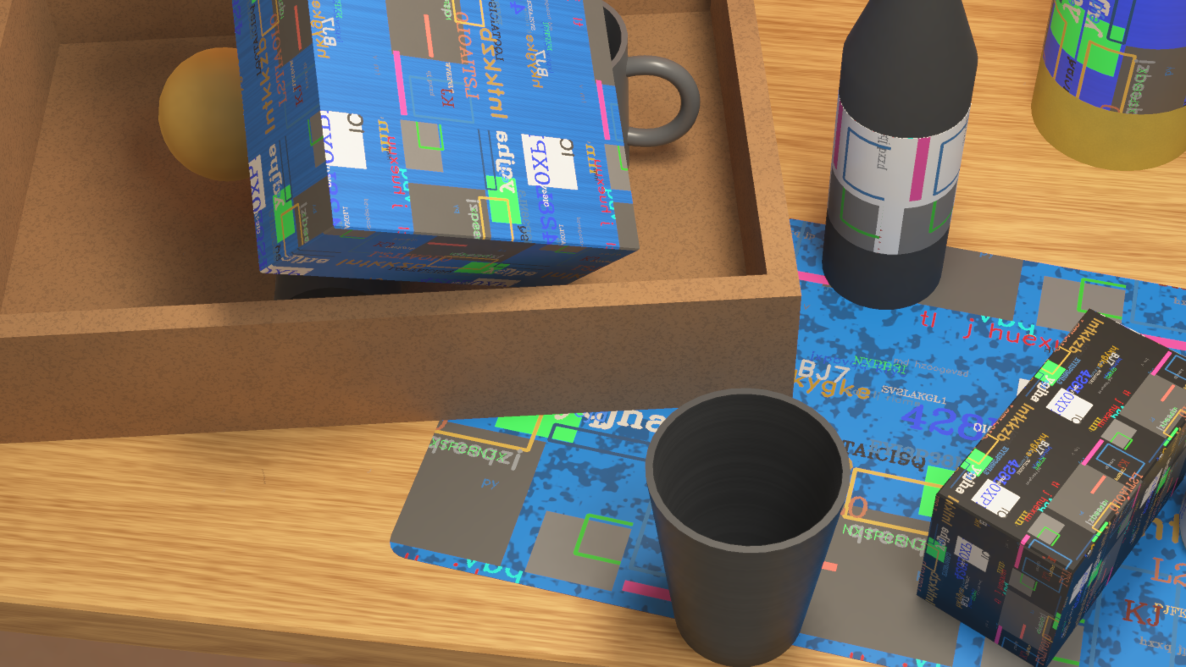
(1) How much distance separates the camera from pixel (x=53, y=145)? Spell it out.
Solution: nine hundred ninety-three millimetres
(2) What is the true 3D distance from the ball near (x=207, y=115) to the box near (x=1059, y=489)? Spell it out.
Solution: four hundred thirty-seven millimetres
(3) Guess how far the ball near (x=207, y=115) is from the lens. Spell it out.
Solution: eight hundred eighty-six millimetres
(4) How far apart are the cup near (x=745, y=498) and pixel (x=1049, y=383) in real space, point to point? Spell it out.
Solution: one hundred thirty-seven millimetres
